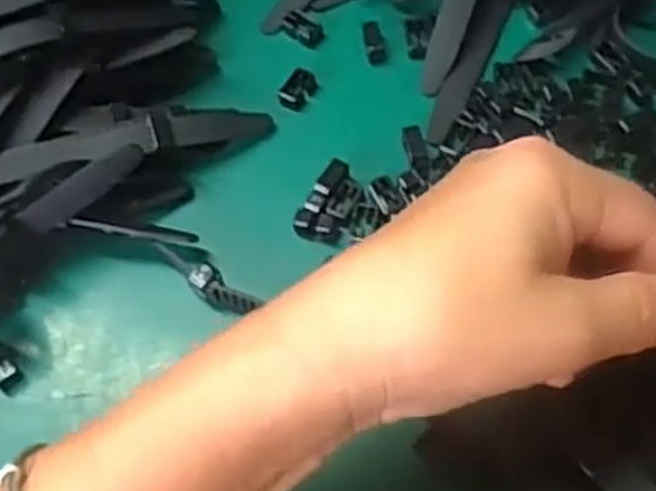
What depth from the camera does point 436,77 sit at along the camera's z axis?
363 millimetres

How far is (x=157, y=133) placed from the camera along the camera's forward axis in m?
0.338

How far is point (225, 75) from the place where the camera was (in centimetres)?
37.6

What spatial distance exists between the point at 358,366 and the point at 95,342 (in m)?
0.150

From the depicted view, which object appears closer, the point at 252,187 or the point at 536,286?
the point at 536,286

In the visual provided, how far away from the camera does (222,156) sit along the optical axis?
14.09 inches

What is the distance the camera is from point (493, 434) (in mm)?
292

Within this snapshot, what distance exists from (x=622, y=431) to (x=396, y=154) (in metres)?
0.137

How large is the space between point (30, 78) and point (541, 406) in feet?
0.716

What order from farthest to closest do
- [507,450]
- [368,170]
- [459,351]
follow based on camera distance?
[368,170]
[507,450]
[459,351]

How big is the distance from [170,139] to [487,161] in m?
0.151

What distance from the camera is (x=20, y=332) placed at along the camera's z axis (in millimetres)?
328

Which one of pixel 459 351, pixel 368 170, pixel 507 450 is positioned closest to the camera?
pixel 459 351

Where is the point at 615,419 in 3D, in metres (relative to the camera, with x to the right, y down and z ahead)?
(0.093, 0.057, 0.282)

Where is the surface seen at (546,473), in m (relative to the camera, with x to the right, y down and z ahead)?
(0.071, 0.074, 0.283)

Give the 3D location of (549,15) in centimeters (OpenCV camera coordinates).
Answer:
(9.6, -10.0, 38.0)

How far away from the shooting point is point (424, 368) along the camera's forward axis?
212 millimetres

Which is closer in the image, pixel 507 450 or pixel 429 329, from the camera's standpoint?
pixel 429 329

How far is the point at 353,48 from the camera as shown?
0.379 m

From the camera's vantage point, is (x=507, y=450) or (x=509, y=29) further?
(x=509, y=29)

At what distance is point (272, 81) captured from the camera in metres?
0.374

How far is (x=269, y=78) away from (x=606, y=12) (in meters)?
0.143

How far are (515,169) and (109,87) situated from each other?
18.6 centimetres
